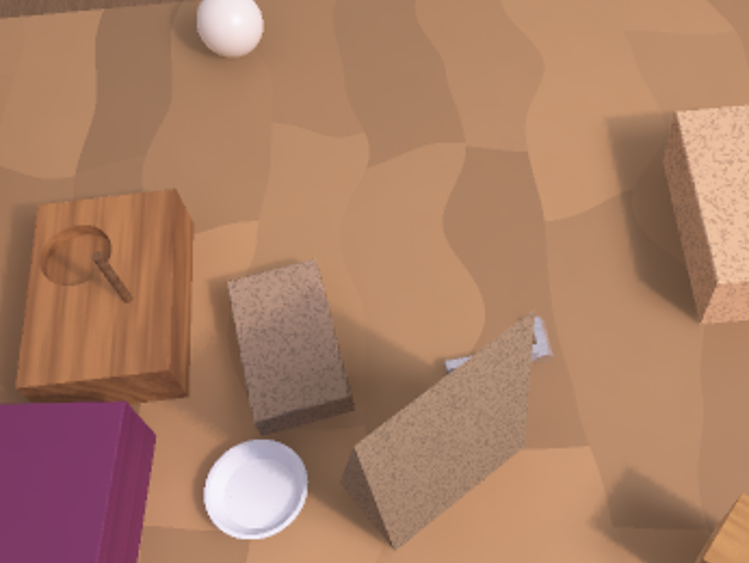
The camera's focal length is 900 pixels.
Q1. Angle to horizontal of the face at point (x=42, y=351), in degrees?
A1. 0

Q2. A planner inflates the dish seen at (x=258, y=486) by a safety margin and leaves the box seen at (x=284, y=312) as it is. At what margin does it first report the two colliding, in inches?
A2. 0.2

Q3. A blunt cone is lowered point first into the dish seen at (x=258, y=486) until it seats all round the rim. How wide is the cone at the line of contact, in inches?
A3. 1.8

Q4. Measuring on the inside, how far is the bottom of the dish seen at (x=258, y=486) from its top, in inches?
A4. 0.3

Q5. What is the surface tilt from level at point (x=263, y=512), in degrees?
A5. 1

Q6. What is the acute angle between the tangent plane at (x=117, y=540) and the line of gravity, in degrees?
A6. 0

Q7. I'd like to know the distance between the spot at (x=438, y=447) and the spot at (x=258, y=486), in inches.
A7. 4.9

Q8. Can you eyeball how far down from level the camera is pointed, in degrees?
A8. 57

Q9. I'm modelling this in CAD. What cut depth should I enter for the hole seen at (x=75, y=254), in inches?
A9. 0.4

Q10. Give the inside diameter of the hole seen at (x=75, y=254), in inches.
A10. 1.5

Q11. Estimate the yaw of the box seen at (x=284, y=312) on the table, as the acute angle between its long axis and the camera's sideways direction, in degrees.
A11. 77

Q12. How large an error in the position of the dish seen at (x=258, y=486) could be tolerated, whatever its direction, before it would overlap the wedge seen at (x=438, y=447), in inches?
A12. 0.6

